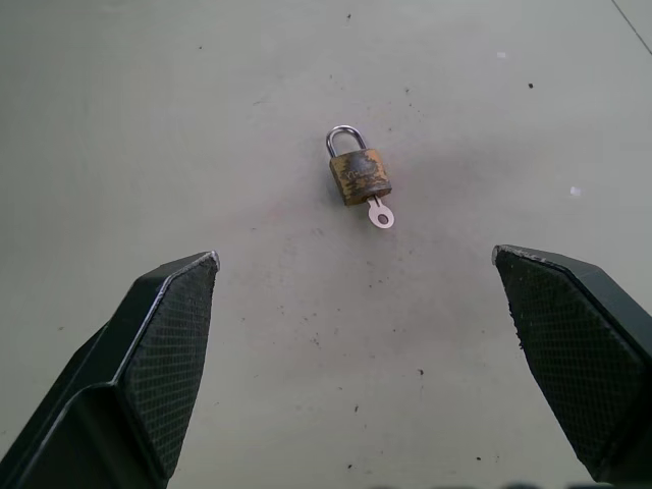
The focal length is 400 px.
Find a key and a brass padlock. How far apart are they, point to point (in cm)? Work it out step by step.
Key: pixel (379, 214), depth ≈ 19.4 cm
Brass padlock: pixel (358, 175), depth ≈ 19.4 cm
Offset in the image plane ≈ 2.1 cm
Depth offset = 19.4 - 19.4 = 0.0 cm
Distance = √(offset in the image plane² + depth offset²) = √(2.1² + 0.0²) = 2.1 cm
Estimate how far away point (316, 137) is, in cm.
21.3
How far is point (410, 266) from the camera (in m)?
0.186
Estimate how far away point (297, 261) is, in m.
0.185
